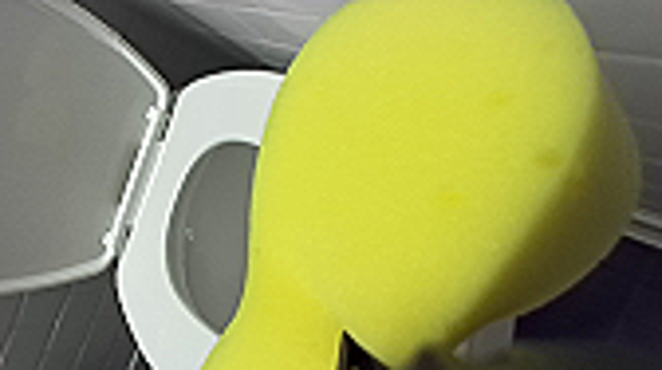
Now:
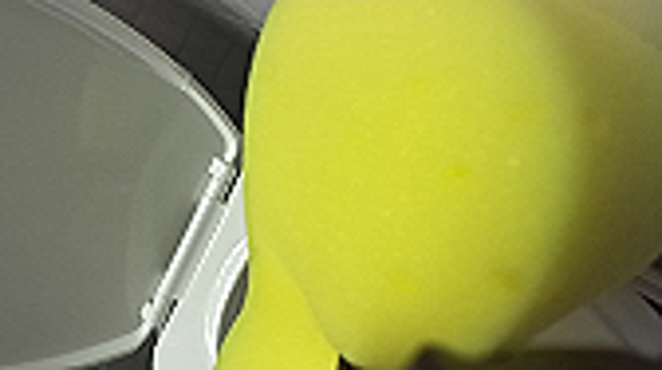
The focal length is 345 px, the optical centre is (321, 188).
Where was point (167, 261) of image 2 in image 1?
[119, 195]
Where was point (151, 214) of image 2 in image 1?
[101, 153]
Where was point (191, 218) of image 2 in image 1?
[135, 156]
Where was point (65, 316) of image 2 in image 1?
[36, 241]
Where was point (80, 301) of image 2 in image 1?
[48, 228]
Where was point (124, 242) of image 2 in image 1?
[80, 177]
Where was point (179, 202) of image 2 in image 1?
[124, 143]
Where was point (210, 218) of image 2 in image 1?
[150, 154]
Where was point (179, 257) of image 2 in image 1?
[128, 189]
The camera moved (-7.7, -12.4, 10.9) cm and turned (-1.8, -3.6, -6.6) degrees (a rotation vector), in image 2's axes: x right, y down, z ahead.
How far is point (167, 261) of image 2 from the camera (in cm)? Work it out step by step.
Match in image 1: (119, 195)
Lens distortion: small
Corrected for the turn = (119, 195) rotated by (1.8, 3.6, 6.6) degrees = (148, 163)
Parallax in y = 163 - 261 = -98 px
Pixels from centre = 163 - 188 = -25 px
Depth = (focal length * move down - pixels from centre * move ahead) / parallax = (345 * (-12.4) - (-25) * 10.9) / (-98) = (-4278 - (-272.5)) / (-98) = -4005.5 / (-98) = 40.9 cm
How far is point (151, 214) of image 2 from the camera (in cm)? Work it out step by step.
Match in image 1: (101, 153)
Lens distortion: small
Corrected for the turn = (101, 153) rotated by (1.8, 3.6, 6.6) degrees = (135, 120)
Parallax in y = 120 - 214 = -94 px
Pixels from centre = 120 - 188 = -68 px
Depth = (focal length * move down - pixels from centre * move ahead) / parallax = (345 * (-12.4) - (-68) * 10.9) / (-94) = (-4278 - (-741.2)) / (-94) = -3536.8 / (-94) = 37.6 cm
